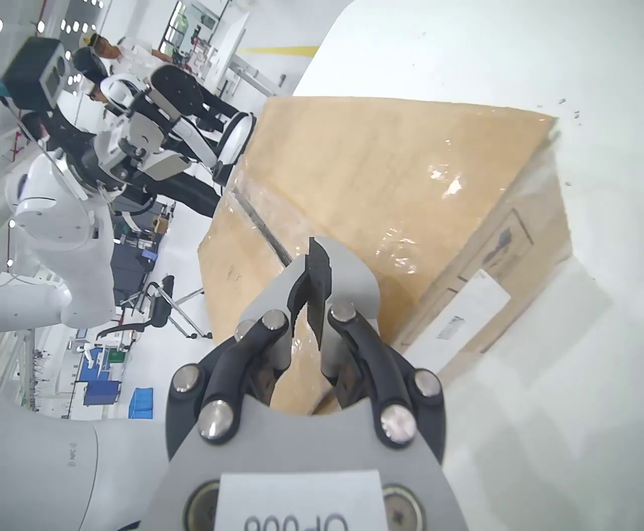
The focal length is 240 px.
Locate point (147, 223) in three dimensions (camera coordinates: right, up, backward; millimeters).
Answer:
(-2927, 587, -4190)

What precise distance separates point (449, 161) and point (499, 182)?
0.087 ft

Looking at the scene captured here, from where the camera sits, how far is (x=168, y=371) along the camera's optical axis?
2543 mm

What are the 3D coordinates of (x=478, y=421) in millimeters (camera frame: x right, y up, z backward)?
(135, -134, -185)

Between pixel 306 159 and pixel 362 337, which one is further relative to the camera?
pixel 306 159

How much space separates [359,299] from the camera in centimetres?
9.4

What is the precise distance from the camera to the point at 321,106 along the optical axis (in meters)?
0.198

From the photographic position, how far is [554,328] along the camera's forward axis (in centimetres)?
16.3

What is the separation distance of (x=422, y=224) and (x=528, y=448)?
19.1cm

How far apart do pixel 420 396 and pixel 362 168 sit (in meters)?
0.128

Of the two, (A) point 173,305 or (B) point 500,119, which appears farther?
(A) point 173,305

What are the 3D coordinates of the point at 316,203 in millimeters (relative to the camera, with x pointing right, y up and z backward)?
(2, 39, -176)

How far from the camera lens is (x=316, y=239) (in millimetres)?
121

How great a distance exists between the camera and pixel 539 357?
0.166 metres

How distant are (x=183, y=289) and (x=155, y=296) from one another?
111.6 cm

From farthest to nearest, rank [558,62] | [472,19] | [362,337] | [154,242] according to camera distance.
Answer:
[154,242] > [472,19] > [558,62] > [362,337]

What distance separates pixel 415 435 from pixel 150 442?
587 millimetres

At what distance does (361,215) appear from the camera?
0.467ft

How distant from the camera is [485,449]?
0.576 feet

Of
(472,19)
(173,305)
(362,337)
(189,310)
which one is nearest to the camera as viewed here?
(362,337)

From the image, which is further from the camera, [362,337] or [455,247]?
[455,247]

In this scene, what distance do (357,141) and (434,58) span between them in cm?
28.2

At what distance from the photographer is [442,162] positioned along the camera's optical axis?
11.4cm
